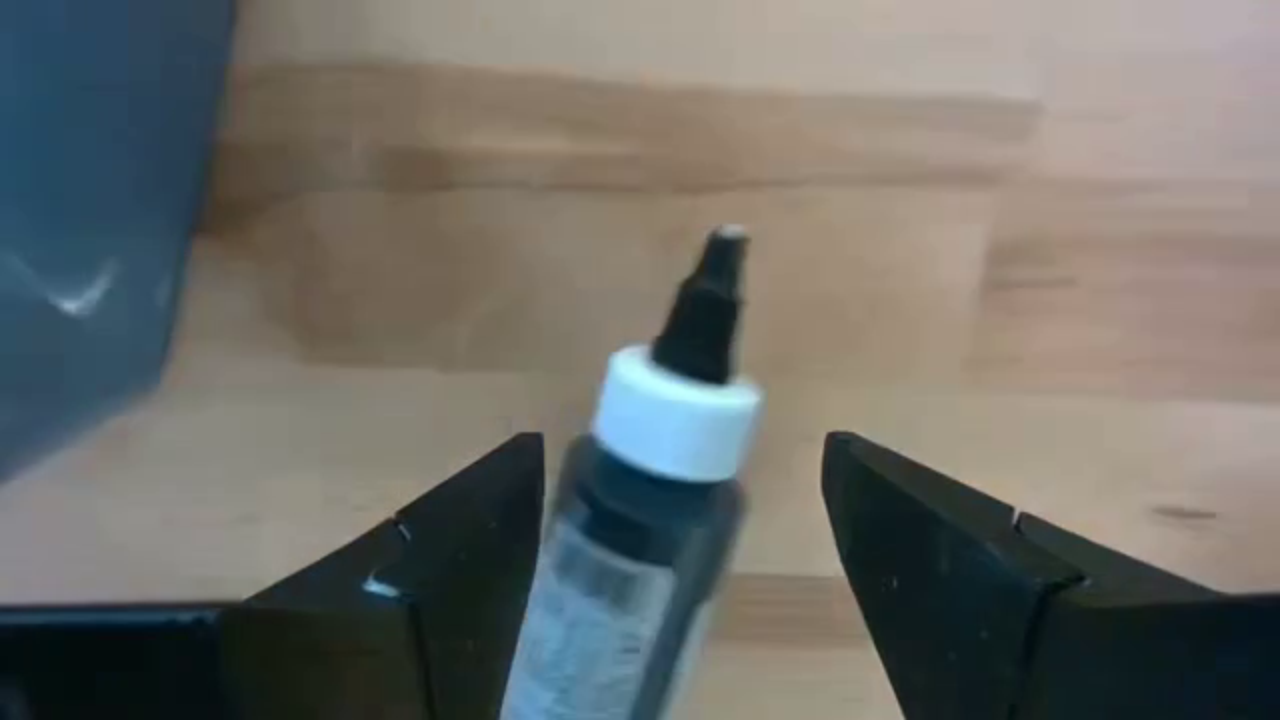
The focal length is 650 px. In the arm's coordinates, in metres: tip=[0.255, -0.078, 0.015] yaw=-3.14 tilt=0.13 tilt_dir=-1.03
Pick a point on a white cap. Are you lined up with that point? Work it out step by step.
White cap: at (673, 423)
Where the gripper would land: (701, 467)
Offset right in the image ≈ -0.005 m
Offset up in the image ≈ 0.008 m
Image right, in the arm's axes = (cos(yaw), sin(yaw)) = (cos(-3.14), sin(-3.14)) = (-1.000, -0.002)
Image up, in the arm's axes = (-sin(yaw), cos(yaw)) = (0.002, -1.000)
Move = offset right · image right + offset up · image up = -0.005 · (-1.000, -0.002) + 0.008 · (0.002, -1.000) = (0.005, -0.008) m
New position = tip + move = (0.255, -0.078) + (0.005, -0.008) = (0.260, -0.086) m
Length of the move = √(0.005² + (-0.008)²) = 0.009 m
Lined up (within 0.02 m)? 0.009 < 0.02, so yes
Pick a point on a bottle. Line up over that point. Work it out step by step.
Bottle: at (651, 503)
Where the gripper would land: (701, 467)
Offset right in the image ≈ -0.008 m
Offset up in the image ≈ -0.005 m
Image right, in the arm's axes = (cos(yaw), sin(yaw)) = (cos(-3.14), sin(-3.14)) = (-1.000, -0.002)
Image up, in the arm's axes = (-sin(yaw), cos(yaw)) = (0.002, -1.000)
Move = offset right · image right + offset up · image up = -0.008 · (-1.000, -0.002) + (-0.005) · (0.002, -1.000) = (0.008, 0.005) m
New position = tip + move = (0.255, -0.078) + (0.008, 0.005) = (0.263, -0.073) m
Length of the move = √(0.008² + 0.005²) = 0.009 m
Already lined up (within 0.02 m)? 0.009 < 0.02, so yes
